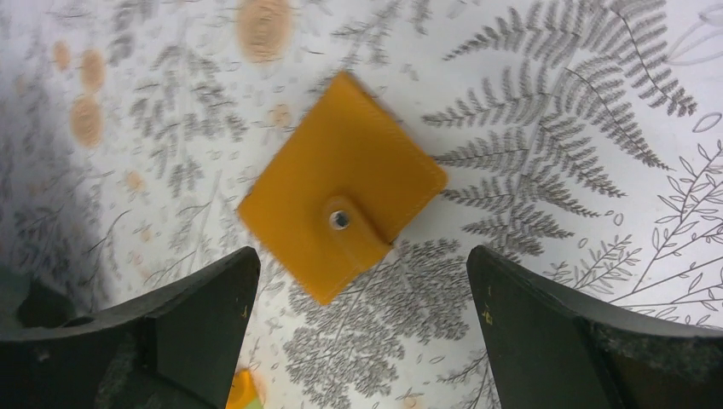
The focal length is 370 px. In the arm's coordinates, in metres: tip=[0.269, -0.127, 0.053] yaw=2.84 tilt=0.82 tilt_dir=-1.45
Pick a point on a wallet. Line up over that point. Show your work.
Wallet: pixel (347, 182)
Spot straight below the gripper: (393, 236)
Gap right in the picture ≈ -0.024 m
Gap up in the picture ≈ 0.026 m
Picture right, in the arm's axes = (cos(yaw), sin(yaw)) = (cos(2.84), sin(2.84)) = (-0.955, 0.297)
Picture up, in the arm's axes = (-sin(yaw), cos(yaw)) = (-0.297, -0.955)
Move = gap right · picture right + gap up · picture up = -0.024 · (-0.955, 0.297) + 0.026 · (-0.297, -0.955) = (0.015, -0.032) m
Target = tip + move = (0.269, -0.127) + (0.015, -0.032) = (0.284, -0.159) m
Distance to move = √(0.015² + (-0.032)²) = 0.035 m
Lined up already (within 0.02 m)? 0.035 ≥ 0.02, so no
